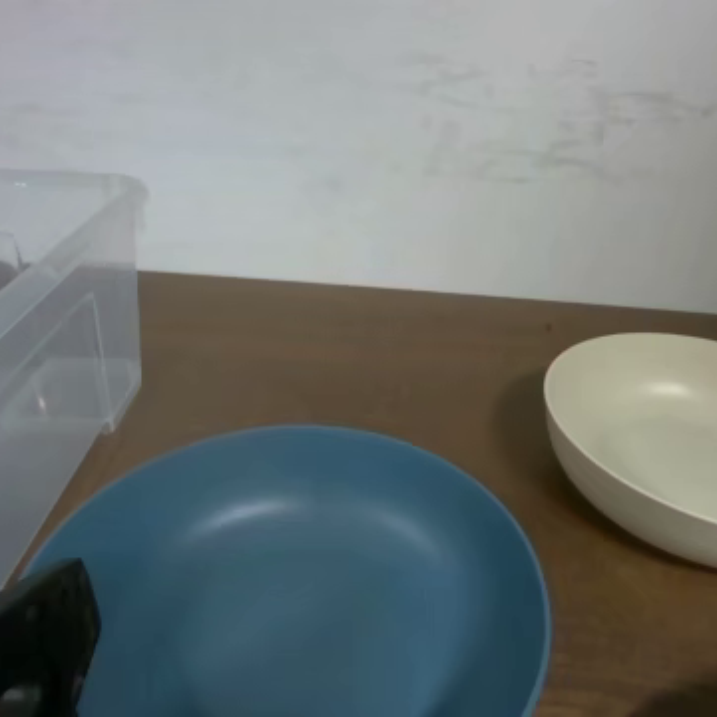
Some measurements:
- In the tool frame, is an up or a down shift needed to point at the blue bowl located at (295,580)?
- Move the gripper down.
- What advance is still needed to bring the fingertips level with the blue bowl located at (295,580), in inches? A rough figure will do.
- About 7 inches.
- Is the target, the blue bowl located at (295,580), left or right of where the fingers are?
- It's left for the blue bowl located at (295,580).
